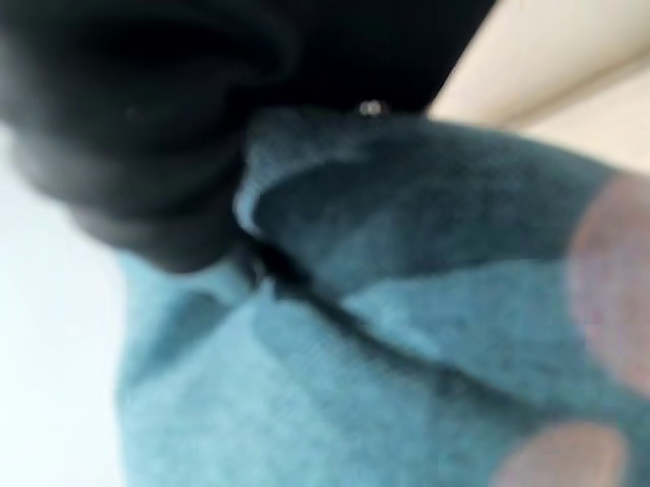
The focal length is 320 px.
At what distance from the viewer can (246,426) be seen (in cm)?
9.4

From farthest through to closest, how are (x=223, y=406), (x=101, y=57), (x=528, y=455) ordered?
(x=223, y=406) → (x=528, y=455) → (x=101, y=57)

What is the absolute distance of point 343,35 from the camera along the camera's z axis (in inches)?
2.69

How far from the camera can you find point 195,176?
61 millimetres

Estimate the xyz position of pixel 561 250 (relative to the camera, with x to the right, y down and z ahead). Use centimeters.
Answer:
(5.9, -0.2, 7.5)

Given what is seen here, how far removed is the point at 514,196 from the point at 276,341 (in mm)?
71

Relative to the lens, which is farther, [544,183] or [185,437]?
[185,437]

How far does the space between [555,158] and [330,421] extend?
0.087 metres

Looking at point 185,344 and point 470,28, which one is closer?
point 470,28

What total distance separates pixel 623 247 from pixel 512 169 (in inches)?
1.15

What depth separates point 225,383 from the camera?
98 mm

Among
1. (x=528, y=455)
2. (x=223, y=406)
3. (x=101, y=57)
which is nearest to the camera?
(x=101, y=57)

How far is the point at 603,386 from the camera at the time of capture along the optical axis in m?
0.071

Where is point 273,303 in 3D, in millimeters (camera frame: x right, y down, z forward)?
(-10, 13, 93)

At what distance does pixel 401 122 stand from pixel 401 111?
0.010 m

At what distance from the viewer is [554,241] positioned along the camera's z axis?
7.5 cm

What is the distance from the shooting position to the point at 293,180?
0.088 meters

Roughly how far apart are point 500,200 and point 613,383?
0.156ft

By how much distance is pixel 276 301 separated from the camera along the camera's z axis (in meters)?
0.092

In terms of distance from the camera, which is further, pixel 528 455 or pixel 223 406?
pixel 223 406

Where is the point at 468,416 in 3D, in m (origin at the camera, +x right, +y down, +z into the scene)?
(0.038, 0.037, 0.076)

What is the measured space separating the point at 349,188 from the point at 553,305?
55 mm

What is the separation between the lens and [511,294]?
2.98 inches
